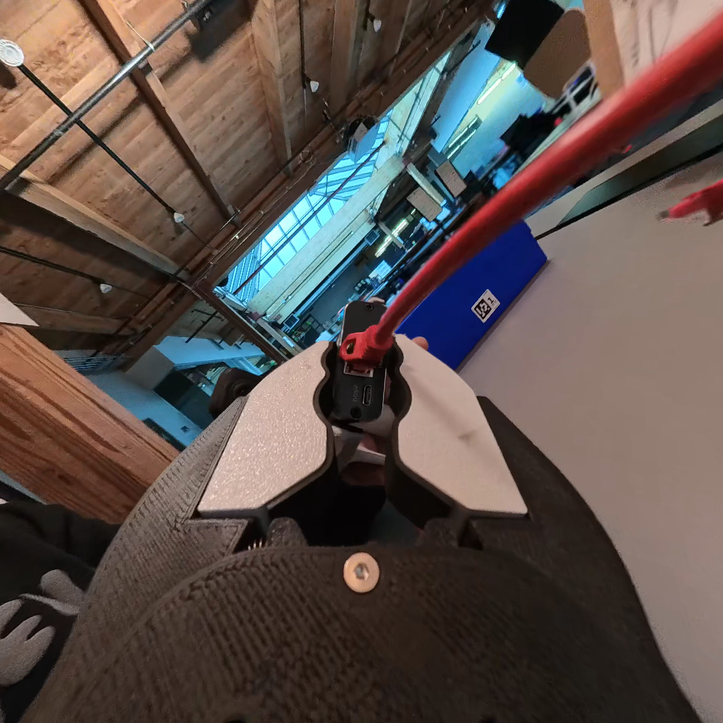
The point at <80, 210> sits deeper in the scene than the point at <542, 219>, by 2.0m.
The depth of the blue bin seen at <469, 297> is 0.4m.
The z-distance from the camera to the point at <314, 72> is 4.1m.
